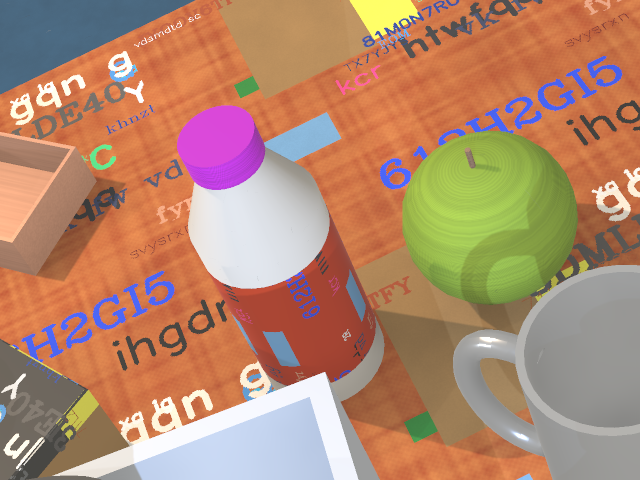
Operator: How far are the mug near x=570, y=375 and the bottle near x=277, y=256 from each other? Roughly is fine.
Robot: 12cm
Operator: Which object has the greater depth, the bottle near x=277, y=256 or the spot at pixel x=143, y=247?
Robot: The spot at pixel x=143, y=247
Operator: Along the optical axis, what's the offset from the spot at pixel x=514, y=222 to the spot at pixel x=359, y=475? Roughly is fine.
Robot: -12cm
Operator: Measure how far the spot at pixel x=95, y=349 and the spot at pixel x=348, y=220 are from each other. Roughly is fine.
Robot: 13cm
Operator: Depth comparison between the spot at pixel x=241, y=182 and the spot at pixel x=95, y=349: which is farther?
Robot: The spot at pixel x=95, y=349
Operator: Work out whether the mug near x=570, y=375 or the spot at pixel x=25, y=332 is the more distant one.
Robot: The spot at pixel x=25, y=332
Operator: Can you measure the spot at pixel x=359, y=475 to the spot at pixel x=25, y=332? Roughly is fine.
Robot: 28cm
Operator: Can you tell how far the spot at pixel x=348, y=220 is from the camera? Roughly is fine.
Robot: 72cm
